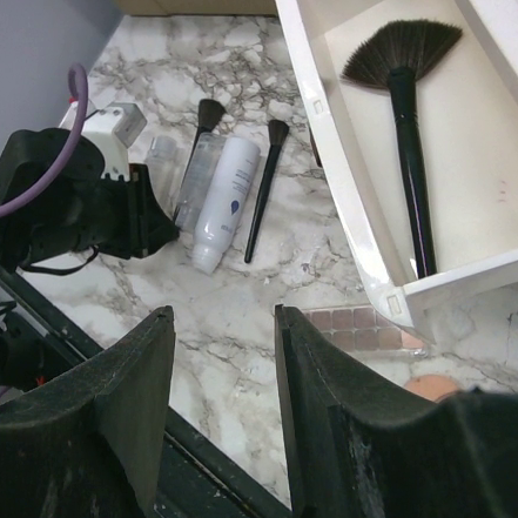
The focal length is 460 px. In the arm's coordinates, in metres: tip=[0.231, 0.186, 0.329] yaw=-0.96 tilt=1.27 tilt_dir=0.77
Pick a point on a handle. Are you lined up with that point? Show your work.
Handle: pixel (401, 82)
Spot straight below the gripper: (398, 388)
Gap right in the image ~ 0.056 m
Gap up in the image ~ 0.177 m
Image right, in the arm's axes = (cos(yaw), sin(yaw)) = (cos(-0.96), sin(-0.96)) = (0.574, -0.819)
Image up, in the arm's axes = (-sin(yaw), cos(yaw)) = (0.819, 0.574)
Move = gap right * image right + gap up * image up = 0.056 * (0.574, -0.819) + 0.177 * (0.819, 0.574) = (0.177, 0.056) m
New position = tip + move = (0.231, 0.186) + (0.177, 0.056) = (0.408, 0.242) m
Length of the move = sqrt(0.177**2 + 0.056**2) = 0.186 m
Lined up (within 0.02 m)? 0.186 >= 0.02, so no
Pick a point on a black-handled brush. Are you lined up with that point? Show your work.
Black-handled brush: pixel (403, 51)
Spot straight below the gripper: (398, 388)
Gap right in the image ~ 0.060 m
Gap up in the image ~ 0.203 m
Image right, in the arm's axes = (cos(yaw), sin(yaw)) = (cos(-0.96), sin(-0.96)) = (0.574, -0.819)
Image up, in the arm's axes = (-sin(yaw), cos(yaw)) = (0.819, 0.574)
Move = gap right * image right + gap up * image up = 0.060 * (0.574, -0.819) + 0.203 * (0.819, 0.574) = (0.201, 0.067) m
New position = tip + move = (0.231, 0.186) + (0.201, 0.067) = (0.432, 0.253) m
Length of the move = sqrt(0.201**2 + 0.067**2) = 0.212 m
Lined up (within 0.02 m)? 0.212 >= 0.02, so no
